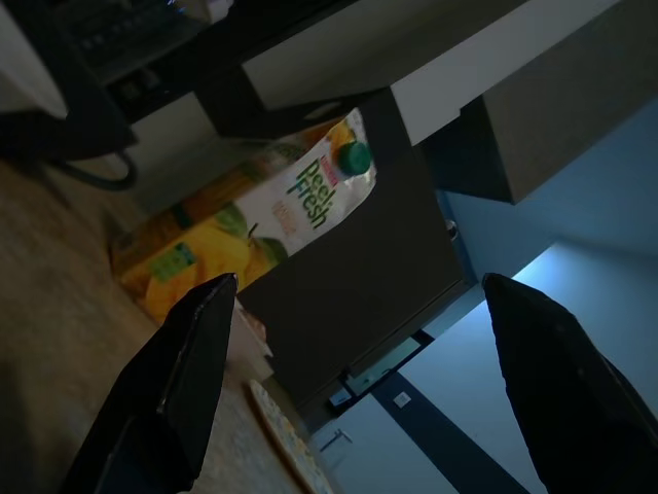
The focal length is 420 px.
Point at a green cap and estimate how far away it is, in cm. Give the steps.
Position in the image: (355, 159)
Opposite edges: (351, 142), (357, 174)
Apparent size = sqrt((357 - 351)^2 + (174 - 142)^2) = 33 px
Real size ≈ 2.8 cm
Distance = focal length * real size / apparent size = 420 * 2.8 / 33 = 35.6 cm
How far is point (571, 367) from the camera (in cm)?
7.2
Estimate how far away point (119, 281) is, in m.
0.28
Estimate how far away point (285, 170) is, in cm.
31.9
